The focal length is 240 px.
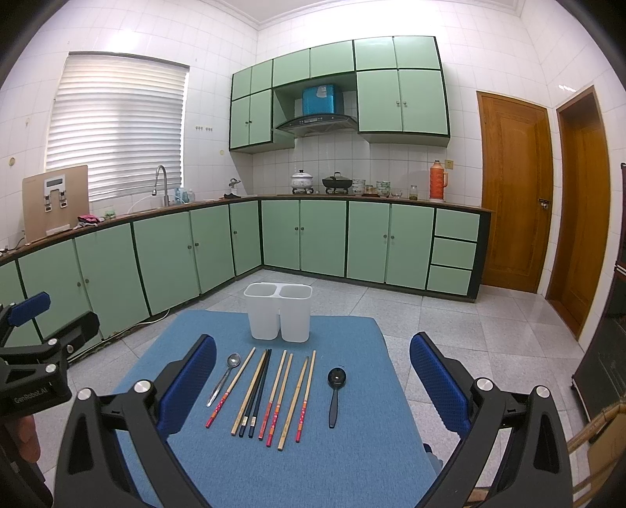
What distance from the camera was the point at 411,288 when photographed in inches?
76.36

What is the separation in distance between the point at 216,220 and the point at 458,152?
92.77 inches

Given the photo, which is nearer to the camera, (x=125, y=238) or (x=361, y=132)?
(x=125, y=238)

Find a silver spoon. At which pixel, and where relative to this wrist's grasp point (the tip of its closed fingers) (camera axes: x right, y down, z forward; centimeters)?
(225,375), offset (-17.9, 18.6, 29.9)

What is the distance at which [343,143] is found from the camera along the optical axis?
2352mm

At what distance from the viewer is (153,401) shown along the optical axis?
60mm

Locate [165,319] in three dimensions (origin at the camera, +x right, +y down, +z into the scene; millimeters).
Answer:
(-1089, 398, 1499)

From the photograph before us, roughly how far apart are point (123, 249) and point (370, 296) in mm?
1883

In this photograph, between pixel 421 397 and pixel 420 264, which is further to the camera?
pixel 420 264

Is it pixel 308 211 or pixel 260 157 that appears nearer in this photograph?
pixel 308 211

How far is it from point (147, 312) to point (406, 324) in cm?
181.5

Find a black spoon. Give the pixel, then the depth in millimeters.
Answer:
(335, 393), 392 millimeters

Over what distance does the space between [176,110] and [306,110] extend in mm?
1342

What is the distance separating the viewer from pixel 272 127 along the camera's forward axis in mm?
2186

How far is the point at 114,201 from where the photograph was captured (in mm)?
1428

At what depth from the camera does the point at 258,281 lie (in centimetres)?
225.8

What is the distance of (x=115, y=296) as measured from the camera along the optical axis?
45.42 inches

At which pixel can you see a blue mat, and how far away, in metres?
(352, 449), 0.277 metres

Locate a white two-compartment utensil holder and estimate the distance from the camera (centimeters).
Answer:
[279, 311], 53.7 centimeters

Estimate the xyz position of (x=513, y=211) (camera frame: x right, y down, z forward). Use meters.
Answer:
(2.007, -0.548, 1.734)

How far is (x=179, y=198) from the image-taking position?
201.2 cm
